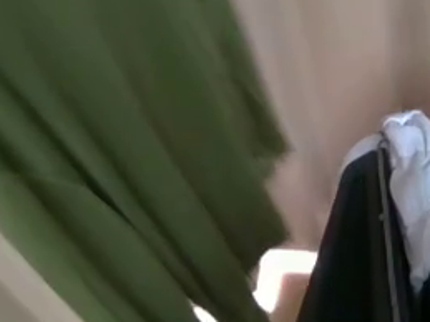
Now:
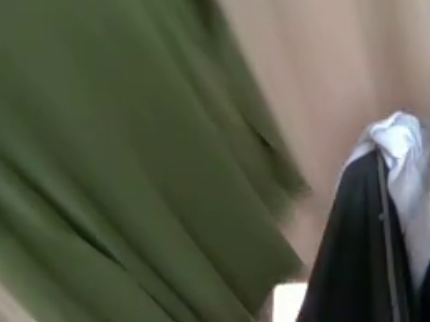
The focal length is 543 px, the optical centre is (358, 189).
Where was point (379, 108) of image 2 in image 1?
[398, 74]
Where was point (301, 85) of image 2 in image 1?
[319, 40]
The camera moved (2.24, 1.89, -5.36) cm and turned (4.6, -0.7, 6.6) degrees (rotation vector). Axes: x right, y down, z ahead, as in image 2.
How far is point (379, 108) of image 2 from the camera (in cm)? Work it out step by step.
Match in image 1: (398, 74)
Lens distortion: small
With the camera's turn undone = (398, 74) rotated by (-4.6, 0.7, -6.6) degrees = (393, 115)
Disparity in x = 393 − 379 = 14 px
Pixels from centre = 393 − 358 = 35 px
Depth = (focal length × move right − pixels from centre × move ahead) / disparity = (543 × 2.24 − 35 × (-5.36)) / 14 = (1216.32 − (-187.6)) / 14 = 1403.92 / 14 = 100.3 cm
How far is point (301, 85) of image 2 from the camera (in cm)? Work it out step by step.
Match in image 1: (319, 40)
Lens distortion: small
With the camera's turn undone = (319, 40) rotated by (-4.6, 0.7, -6.6) degrees = (312, 91)
Disparity in x = 312 − 301 = 11 px
Pixels from centre = 312 − 358 = -46 px
Depth = (focal length × move right − pixels from centre × move ahead) / disparity = (543 × 2.24 − (-46) × (-5.36)) / 11 = (1216.32 − 246.56) / 11 = 969.76 / 11 = 88.2 cm
